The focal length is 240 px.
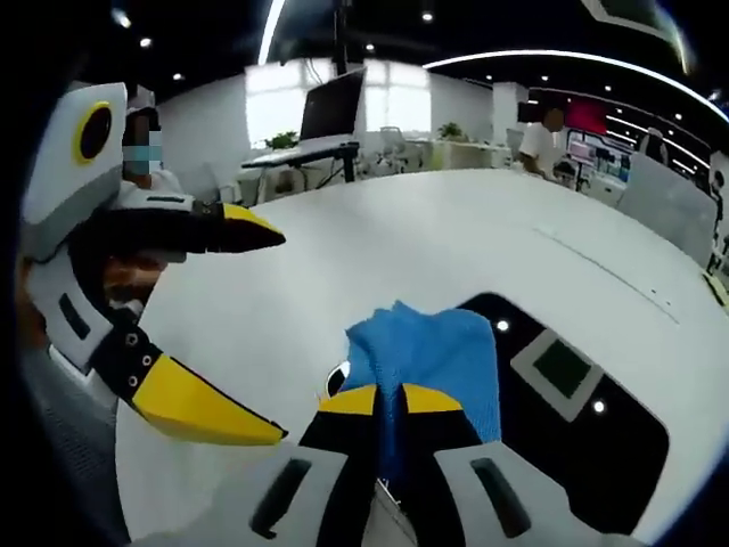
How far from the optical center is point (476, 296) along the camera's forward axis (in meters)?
0.18

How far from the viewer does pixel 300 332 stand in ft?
0.56

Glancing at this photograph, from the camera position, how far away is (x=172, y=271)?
27.5 centimetres

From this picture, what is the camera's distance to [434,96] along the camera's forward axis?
3968 mm

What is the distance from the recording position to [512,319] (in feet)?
0.53

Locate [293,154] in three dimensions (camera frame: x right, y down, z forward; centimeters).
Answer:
(-21.0, -31.1, 50.4)

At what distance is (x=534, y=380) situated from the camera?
0.381 feet

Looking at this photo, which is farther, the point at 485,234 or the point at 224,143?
the point at 224,143

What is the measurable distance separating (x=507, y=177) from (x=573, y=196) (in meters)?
0.23

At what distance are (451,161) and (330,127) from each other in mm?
2924

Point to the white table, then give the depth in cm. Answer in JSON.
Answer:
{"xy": [376, 256], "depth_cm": 25.6}

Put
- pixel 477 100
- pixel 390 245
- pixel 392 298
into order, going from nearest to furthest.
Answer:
pixel 392 298, pixel 390 245, pixel 477 100

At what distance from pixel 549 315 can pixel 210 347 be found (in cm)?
28.6

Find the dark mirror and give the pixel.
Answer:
(570, 410)

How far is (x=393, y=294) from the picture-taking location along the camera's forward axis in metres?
0.20

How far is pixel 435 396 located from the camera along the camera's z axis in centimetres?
9.6

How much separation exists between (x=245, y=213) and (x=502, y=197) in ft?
1.58

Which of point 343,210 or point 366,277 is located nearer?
point 366,277

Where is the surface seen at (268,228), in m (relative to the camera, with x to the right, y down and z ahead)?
(-0.073, -0.035, 0.144)
